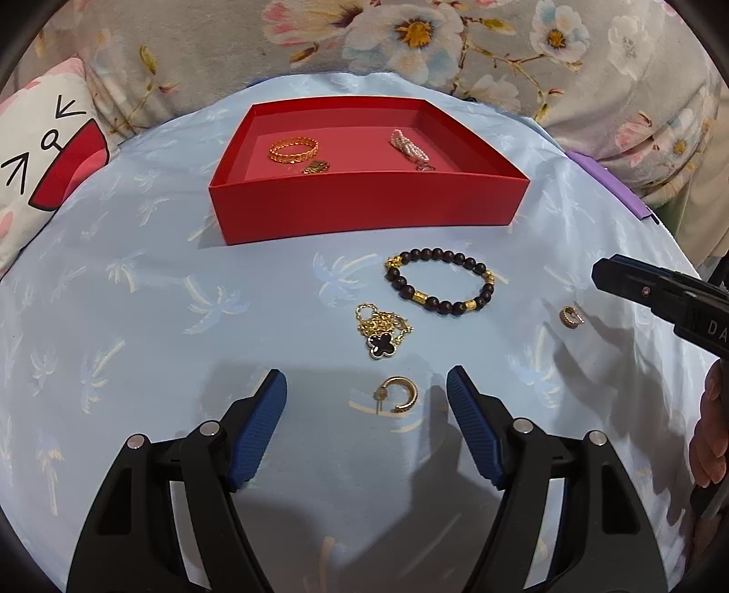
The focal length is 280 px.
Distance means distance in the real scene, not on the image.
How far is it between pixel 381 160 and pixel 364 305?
0.195 m

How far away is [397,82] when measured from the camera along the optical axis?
0.379m

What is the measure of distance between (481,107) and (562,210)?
0.290 m

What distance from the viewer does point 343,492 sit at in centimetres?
9.3

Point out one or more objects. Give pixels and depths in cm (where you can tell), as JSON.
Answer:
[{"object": "gold hoop earring", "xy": [397, 393]}, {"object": "gold bangle", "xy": [294, 149]}, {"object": "blue cloth", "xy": [137, 319], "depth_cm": 13.4}]

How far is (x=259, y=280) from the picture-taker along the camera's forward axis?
16.3cm

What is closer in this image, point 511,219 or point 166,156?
point 511,219

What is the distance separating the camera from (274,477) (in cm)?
9.4

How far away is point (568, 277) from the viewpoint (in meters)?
0.191

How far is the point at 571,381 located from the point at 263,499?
0.175 metres

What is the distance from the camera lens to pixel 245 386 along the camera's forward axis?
120mm

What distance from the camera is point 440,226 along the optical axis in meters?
0.212

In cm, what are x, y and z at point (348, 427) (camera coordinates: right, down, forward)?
(-0.7, 5.7, 11.2)

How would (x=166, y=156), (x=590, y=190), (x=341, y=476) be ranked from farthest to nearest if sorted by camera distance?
(x=590, y=190) → (x=166, y=156) → (x=341, y=476)

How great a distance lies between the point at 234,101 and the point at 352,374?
1.603ft

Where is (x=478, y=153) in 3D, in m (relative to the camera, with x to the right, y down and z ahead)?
(0.118, -0.147, 0.245)

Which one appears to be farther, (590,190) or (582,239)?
(590,190)

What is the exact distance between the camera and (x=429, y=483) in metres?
0.097
